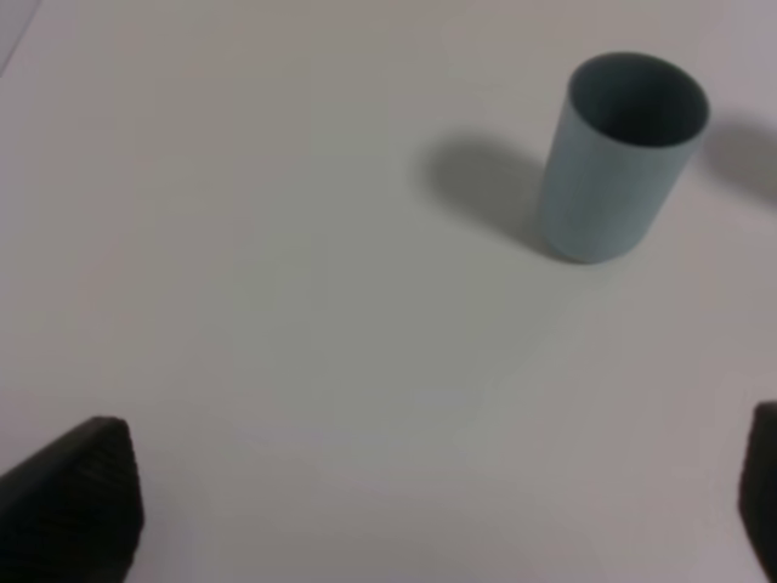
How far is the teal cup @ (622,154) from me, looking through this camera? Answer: 32.0cm
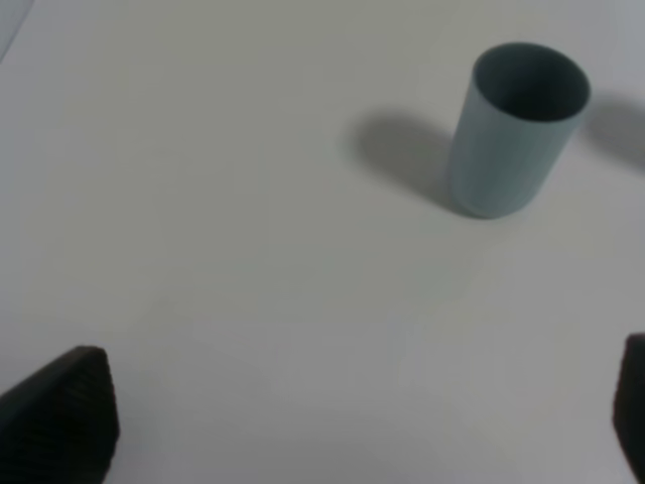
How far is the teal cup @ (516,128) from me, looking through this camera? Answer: 32.0cm
